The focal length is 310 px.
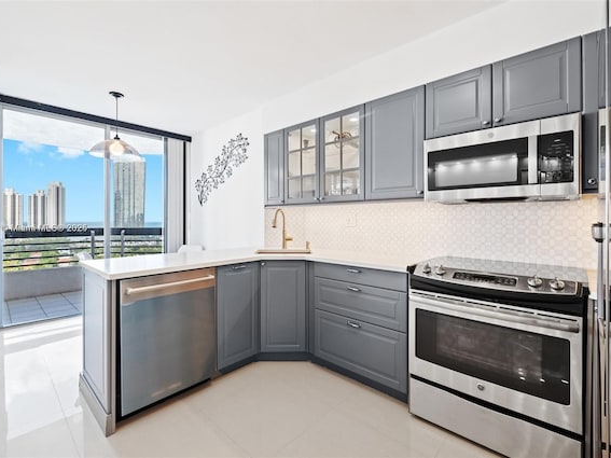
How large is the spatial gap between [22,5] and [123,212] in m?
2.88

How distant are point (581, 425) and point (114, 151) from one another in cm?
383

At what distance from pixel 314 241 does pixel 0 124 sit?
3799 mm

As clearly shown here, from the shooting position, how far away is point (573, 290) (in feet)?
5.09

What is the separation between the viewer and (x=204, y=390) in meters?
2.31

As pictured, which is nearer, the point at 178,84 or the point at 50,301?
the point at 178,84

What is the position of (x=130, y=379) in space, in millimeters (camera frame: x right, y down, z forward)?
(-1087, 937, 1907)

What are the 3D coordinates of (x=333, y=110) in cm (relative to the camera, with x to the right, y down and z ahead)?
(26, -111, 296)

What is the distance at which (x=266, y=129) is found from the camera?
11.9ft

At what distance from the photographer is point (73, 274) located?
14.8 ft

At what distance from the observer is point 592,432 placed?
58.7 inches

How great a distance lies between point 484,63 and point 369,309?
72.2 inches

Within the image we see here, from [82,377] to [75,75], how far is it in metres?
2.71

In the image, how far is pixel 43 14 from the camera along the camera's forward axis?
207cm

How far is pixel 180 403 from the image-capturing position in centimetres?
214

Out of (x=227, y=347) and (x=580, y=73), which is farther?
(x=227, y=347)

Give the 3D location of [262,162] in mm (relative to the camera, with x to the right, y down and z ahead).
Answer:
(-534, -816, 3817)

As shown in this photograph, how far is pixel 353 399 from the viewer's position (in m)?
2.25

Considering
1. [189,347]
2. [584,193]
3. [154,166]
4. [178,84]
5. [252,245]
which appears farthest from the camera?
[154,166]

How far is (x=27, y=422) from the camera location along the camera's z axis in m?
1.89

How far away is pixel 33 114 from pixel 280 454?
454cm

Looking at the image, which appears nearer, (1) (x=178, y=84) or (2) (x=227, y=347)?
(2) (x=227, y=347)

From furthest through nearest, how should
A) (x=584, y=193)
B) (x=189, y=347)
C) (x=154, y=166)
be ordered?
1. (x=154, y=166)
2. (x=189, y=347)
3. (x=584, y=193)
